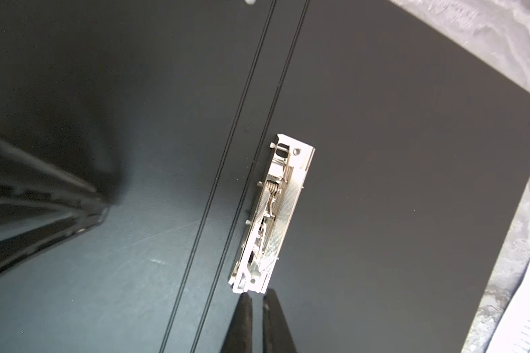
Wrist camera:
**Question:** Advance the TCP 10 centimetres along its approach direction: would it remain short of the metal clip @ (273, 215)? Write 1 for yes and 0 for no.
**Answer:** 0

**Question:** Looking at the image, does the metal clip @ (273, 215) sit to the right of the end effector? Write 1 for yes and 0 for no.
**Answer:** 1

